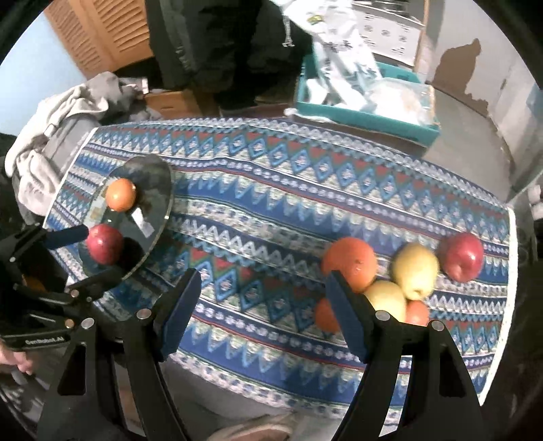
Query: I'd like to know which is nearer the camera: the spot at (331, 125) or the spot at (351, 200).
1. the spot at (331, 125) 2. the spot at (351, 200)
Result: 2
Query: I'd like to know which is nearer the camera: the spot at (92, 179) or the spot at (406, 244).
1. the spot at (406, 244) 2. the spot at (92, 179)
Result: 1
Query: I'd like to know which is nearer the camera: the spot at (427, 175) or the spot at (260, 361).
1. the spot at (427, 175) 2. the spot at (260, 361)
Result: 2
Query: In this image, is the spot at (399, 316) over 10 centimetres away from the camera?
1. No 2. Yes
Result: 2
